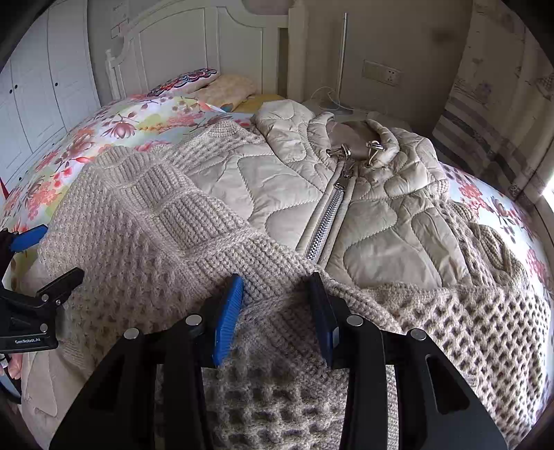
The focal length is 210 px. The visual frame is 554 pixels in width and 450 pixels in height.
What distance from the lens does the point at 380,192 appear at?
0.613 feet

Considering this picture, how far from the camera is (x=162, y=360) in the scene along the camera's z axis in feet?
0.204

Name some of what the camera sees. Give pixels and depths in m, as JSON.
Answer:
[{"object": "knitted sweater", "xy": [166, 214], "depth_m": 0.156}, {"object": "quilted jacket", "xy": [297, 180], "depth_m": 0.207}]

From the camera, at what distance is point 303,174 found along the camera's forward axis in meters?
0.211

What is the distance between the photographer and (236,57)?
776 mm

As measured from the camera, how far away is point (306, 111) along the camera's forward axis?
0.266m

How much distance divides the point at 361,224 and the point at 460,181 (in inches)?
10.14

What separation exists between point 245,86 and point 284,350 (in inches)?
40.17

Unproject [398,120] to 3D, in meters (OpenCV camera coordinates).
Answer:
(0.533, -0.485, 0.756)

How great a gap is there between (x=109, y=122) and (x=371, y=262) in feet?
1.621

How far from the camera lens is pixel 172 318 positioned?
114 millimetres

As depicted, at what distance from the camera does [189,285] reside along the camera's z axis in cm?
12.6

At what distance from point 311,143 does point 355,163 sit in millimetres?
57

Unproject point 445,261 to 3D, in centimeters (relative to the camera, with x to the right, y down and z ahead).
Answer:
(13.5, 2.7, 13.4)

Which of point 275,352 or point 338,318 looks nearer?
point 338,318

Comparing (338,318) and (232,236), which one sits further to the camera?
(232,236)

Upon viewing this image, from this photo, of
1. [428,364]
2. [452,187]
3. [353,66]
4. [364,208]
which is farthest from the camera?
[353,66]

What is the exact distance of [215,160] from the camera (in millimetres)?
213
